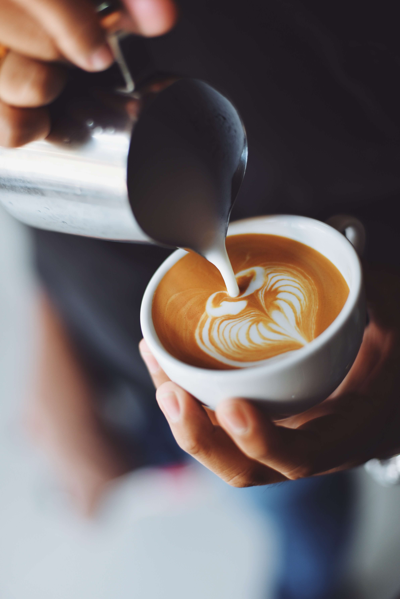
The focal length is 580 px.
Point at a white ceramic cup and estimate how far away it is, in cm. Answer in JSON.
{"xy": [300, 364], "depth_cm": 24.5}
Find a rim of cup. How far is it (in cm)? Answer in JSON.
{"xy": [280, 358], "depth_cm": 27.1}
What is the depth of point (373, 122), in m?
0.396
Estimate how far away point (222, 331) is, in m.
0.294
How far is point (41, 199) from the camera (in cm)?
24.3
